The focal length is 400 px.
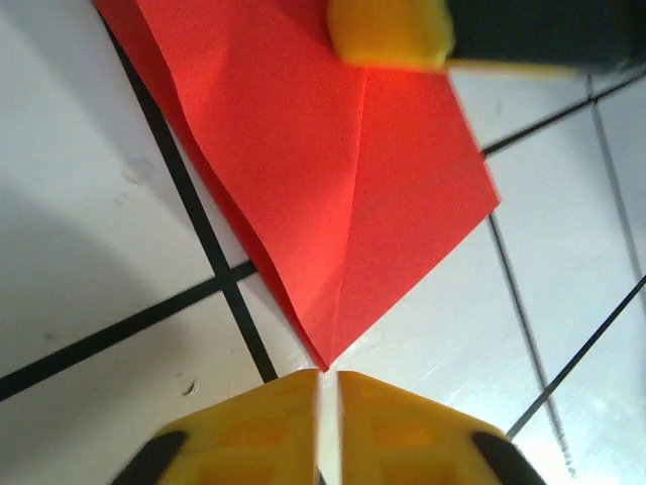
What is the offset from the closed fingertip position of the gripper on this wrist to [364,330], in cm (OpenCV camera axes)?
(1.1, -0.9, 2.3)

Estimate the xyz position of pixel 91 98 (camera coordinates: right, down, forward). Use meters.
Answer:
(-0.049, -0.031, 0.084)

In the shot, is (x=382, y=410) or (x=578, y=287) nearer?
(x=382, y=410)

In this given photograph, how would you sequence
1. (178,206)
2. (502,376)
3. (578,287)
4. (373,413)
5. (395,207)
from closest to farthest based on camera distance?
(373,413)
(178,206)
(395,207)
(502,376)
(578,287)

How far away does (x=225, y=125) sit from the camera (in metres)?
0.097

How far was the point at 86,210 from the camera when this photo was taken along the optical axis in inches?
3.25

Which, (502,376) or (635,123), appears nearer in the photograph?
(502,376)

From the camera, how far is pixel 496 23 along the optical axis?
8.4 cm

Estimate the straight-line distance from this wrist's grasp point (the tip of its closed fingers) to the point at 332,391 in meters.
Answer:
0.018

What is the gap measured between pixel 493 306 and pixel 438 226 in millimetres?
40

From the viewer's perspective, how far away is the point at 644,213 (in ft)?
0.712

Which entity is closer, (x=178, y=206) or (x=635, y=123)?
(x=178, y=206)

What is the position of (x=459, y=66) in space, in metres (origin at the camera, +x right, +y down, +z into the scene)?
(0.033, -0.042, 0.094)

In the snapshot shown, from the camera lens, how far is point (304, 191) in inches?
4.16

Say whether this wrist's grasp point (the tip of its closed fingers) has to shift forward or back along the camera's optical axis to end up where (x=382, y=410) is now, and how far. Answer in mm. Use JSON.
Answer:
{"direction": "back", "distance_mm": 22}

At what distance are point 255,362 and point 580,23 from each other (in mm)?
104

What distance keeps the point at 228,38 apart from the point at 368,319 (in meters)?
0.084

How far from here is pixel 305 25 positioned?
109 millimetres

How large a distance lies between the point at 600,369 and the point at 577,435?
3.3cm

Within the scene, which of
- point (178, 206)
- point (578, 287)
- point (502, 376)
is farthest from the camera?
point (578, 287)

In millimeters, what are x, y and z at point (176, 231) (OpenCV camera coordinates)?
(-33, -3, 92)

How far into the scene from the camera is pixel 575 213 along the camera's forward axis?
7.10 inches

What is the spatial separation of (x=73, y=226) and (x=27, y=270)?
0.011m

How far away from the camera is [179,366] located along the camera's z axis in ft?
0.297

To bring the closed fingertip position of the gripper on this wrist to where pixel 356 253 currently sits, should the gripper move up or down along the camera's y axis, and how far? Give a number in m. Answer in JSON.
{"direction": "up", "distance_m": 0.032}

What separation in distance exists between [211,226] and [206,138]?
0.021 m

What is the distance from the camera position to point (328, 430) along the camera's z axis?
109 millimetres
